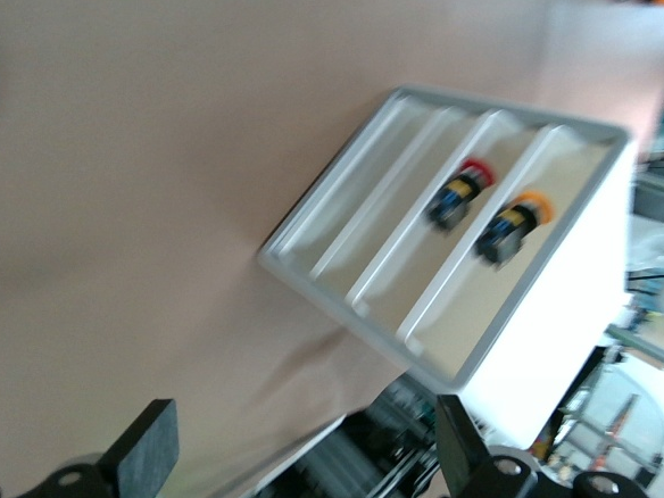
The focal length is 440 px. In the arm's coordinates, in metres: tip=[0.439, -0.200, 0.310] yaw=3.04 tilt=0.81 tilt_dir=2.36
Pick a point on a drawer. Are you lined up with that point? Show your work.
Drawer: at (345, 196)
Going straight down, the gripper lands at: (88, 164)
Gap right in the image ≈ 0.250 m
Gap up in the image ≈ -0.097 m
Image right, in the arm's axes = (cos(yaw), sin(yaw)) = (cos(3.04), sin(3.04)) = (-0.995, 0.101)
Image up, in the arm's axes = (-sin(yaw), cos(yaw)) = (-0.101, -0.995)
Move = gap right × image right + gap up × image up = 0.250 × (-0.995, 0.101) + (-0.097) × (-0.101, -0.995) = (-0.239, 0.122) m
New position = tip + move = (0.439, -0.200) + (-0.239, 0.122) = (0.200, -0.078) m
Distance to move = √((-0.239)² + 0.122²) = 0.268 m
Lined up (within 0.02 m)? 0.268 ≥ 0.02, so no
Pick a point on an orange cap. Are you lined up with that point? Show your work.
Orange cap: at (514, 221)
Going straight down, the gripper lands at: (88, 164)
Gap right in the image ≈ 0.284 m
Gap up in the image ≈ -0.060 m
Image right, in the arm's axes = (cos(yaw), sin(yaw)) = (cos(3.04), sin(3.04)) = (-0.995, 0.101)
Image up, in the arm's axes = (-sin(yaw), cos(yaw)) = (-0.101, -0.995)
Move = gap right × image right + gap up × image up = 0.284 × (-0.995, 0.101) + (-0.060) × (-0.101, -0.995) = (-0.277, 0.088) m
New position = tip + move = (0.439, -0.200) + (-0.277, 0.088) = (0.162, -0.112) m
Distance to move = √((-0.277)² + 0.088²) = 0.291 m
Lined up (within 0.02 m)? 0.291 ≥ 0.02, so no
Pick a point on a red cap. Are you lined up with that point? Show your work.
Red cap: at (482, 169)
Going straight down, the gripper lands at: (88, 164)
Gap right in the image ≈ 0.318 m
Gap up in the image ≈ -0.039 m
Image right, in the arm's axes = (cos(yaw), sin(yaw)) = (cos(3.04), sin(3.04)) = (-0.995, 0.101)
Image up, in the arm's axes = (-sin(yaw), cos(yaw)) = (-0.101, -0.995)
Move = gap right × image right + gap up × image up = 0.318 × (-0.995, 0.101) + (-0.039) × (-0.101, -0.995) = (-0.312, 0.071) m
New position = tip + move = (0.439, -0.200) + (-0.312, 0.071) = (0.127, -0.129) m
Distance to move = √((-0.312)² + 0.071²) = 0.320 m
Lined up (within 0.02 m)? 0.320 ≥ 0.02, so no
